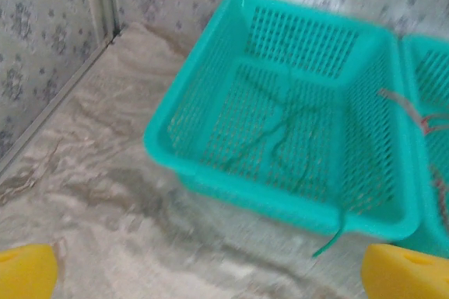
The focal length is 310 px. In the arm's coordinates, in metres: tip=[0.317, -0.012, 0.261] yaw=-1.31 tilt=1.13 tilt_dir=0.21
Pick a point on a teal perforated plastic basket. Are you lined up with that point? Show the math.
Teal perforated plastic basket: pixel (273, 123)
Spot straight below the gripper: below the image
Offset right in the image: about 0.124 m
Offset up in the image: about 0.284 m
Image right, in the arm's axes = (cos(yaw), sin(yaw)) = (cos(-1.31), sin(-1.31)) = (0.258, -0.966)
Image up, in the arm's axes = (-sin(yaw), cos(yaw)) = (0.966, 0.258)
Move = offset right * image right + offset up * image up = 0.124 * (0.258, -0.966) + 0.284 * (0.966, 0.258) = (0.306, -0.047) m
Goal = tip + move = (0.317, -0.012) + (0.306, -0.047) = (0.623, -0.059) m
Distance to move = sqrt(0.306^2 + (-0.047)^2) = 0.310 m
Lined up (within 0.02 m)? 0.310 >= 0.02, so no
